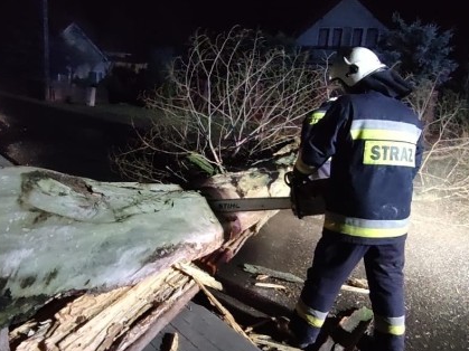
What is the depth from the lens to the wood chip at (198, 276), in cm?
340.2
